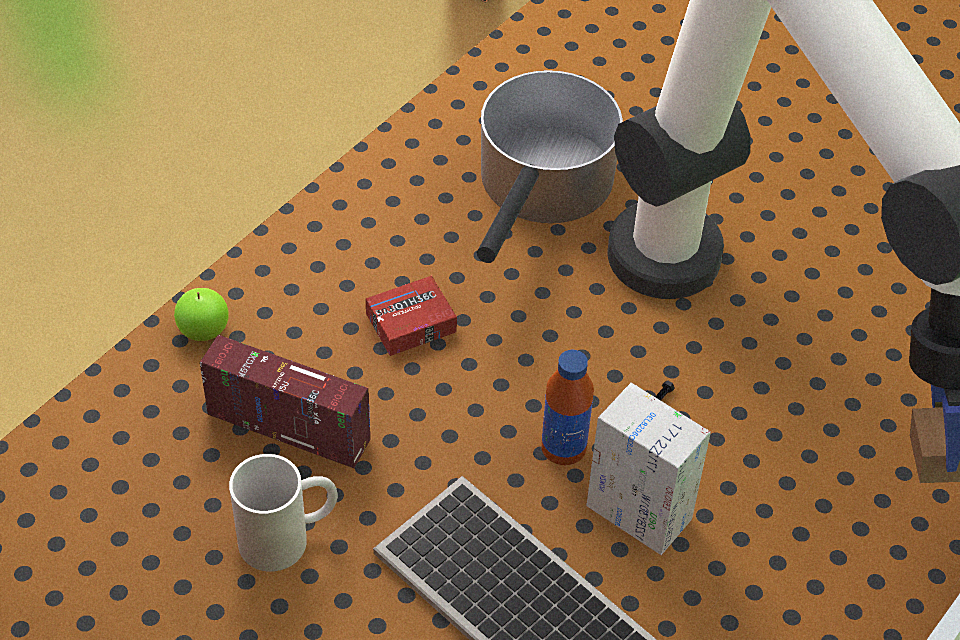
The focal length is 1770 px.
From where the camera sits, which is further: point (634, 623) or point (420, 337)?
point (420, 337)

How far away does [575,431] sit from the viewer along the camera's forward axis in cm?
187.0

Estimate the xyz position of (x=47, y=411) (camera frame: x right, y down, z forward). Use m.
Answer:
(-0.475, 0.101, 1.944)

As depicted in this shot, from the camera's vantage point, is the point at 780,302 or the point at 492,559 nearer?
the point at 492,559

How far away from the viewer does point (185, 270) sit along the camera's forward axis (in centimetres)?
307.5

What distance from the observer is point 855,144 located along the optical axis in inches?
88.20

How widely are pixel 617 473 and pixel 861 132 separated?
42.7 centimetres

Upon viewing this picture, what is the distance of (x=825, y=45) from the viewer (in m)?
1.615

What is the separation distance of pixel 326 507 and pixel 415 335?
26.1 cm

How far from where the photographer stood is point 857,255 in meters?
2.121

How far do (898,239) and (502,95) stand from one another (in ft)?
2.226

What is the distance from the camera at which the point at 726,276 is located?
82.44 inches

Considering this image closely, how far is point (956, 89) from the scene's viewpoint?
2.310 meters

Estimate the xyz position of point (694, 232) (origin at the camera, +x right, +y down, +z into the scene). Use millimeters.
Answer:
(246, -100, 2030)

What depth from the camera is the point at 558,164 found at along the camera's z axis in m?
2.199

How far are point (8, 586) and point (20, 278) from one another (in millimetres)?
1334

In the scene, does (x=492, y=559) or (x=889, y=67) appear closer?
(x=889, y=67)

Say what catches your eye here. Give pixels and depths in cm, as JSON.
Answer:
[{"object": "box", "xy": [646, 467], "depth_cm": 175.9}]
